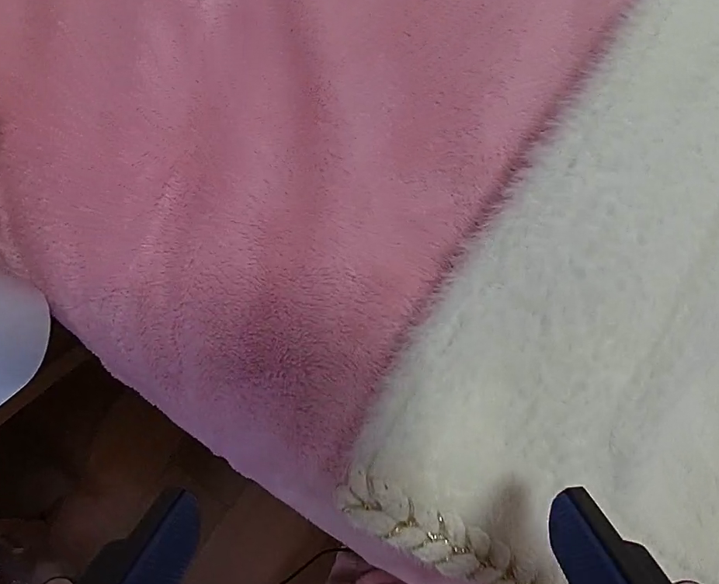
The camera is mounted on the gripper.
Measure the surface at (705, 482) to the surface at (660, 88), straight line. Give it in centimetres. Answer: Roughly 14.7 cm.
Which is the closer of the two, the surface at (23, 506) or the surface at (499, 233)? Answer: The surface at (499, 233).
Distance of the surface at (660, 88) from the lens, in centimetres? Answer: Roughly 13.9 cm.
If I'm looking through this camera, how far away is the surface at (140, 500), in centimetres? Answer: Roughly 65.1 cm.
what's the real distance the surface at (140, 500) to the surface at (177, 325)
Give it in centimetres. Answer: Roughly 65.7 cm.
